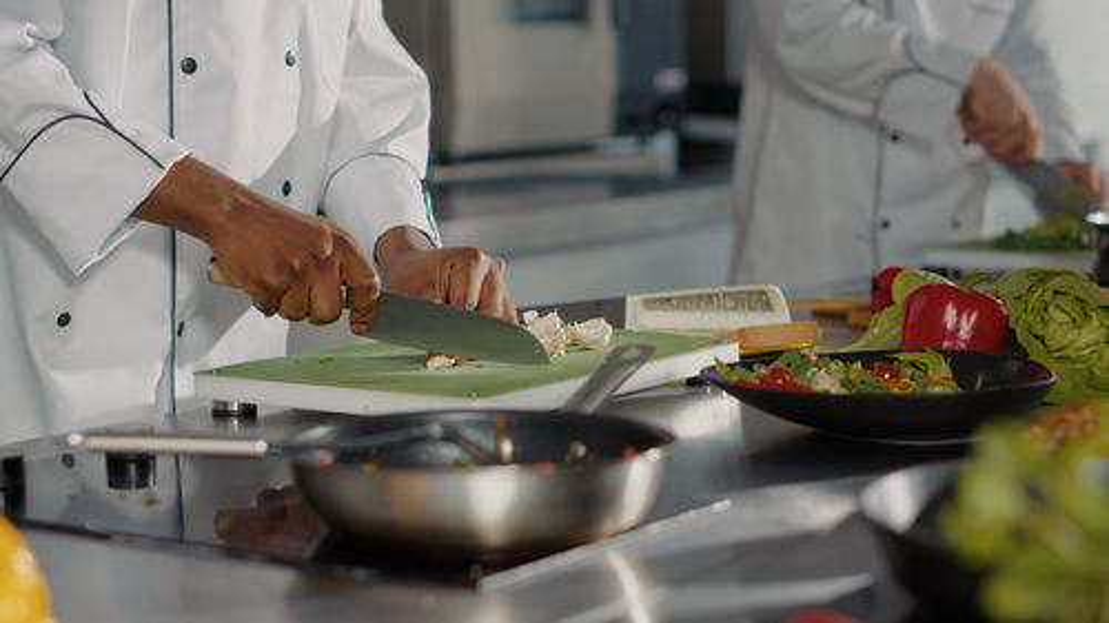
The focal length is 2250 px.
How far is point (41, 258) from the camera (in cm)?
210.7
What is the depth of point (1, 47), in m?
1.98
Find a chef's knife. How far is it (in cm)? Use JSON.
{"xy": [435, 329], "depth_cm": 190.3}
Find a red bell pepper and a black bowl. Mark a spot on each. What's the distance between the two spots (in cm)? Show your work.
Red bell pepper: at (952, 320), depth ≈ 193.2 cm
Black bowl: at (910, 409), depth ≈ 165.4 cm
Gap in the image plane ≈ 10.3 cm
Depth gap = 193.2 - 165.4 = 27.8 cm
Total distance = sqrt(gap in the image plane^2 + depth gap^2) = sqrt(10.3^2 + 27.8^2) = 29.6 cm
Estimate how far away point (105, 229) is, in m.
1.97
